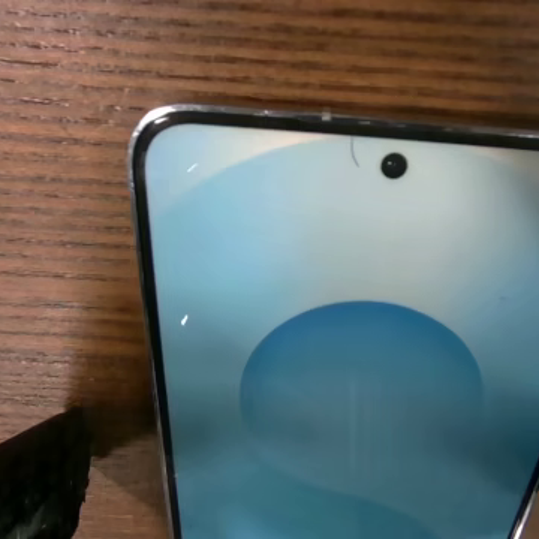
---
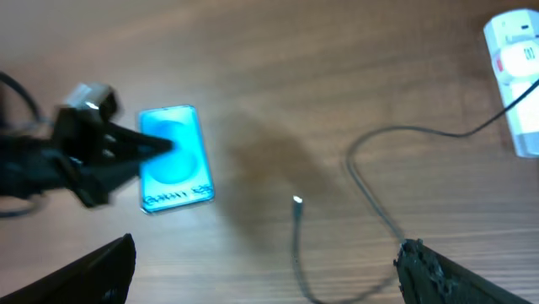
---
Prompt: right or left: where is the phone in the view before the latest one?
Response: right

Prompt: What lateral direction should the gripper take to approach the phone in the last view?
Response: left

